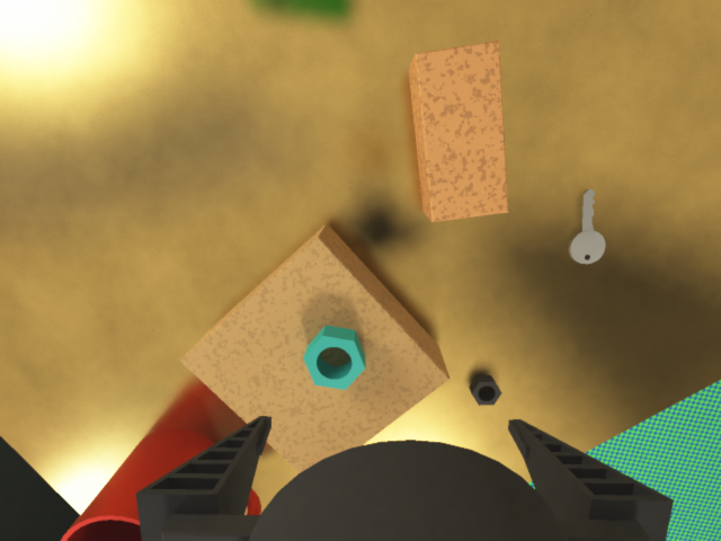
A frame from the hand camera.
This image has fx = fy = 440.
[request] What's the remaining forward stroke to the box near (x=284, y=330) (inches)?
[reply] Approx. 4.7 in
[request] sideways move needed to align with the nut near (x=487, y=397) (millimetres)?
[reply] 84 mm right
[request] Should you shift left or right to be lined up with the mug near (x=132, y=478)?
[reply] Left
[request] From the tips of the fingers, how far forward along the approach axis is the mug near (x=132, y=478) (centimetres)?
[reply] Approx. 11.8 cm
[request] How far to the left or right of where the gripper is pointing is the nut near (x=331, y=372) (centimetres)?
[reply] 2.9 cm left
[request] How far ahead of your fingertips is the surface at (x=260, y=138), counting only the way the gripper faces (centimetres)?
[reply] Approx. 16.9 cm
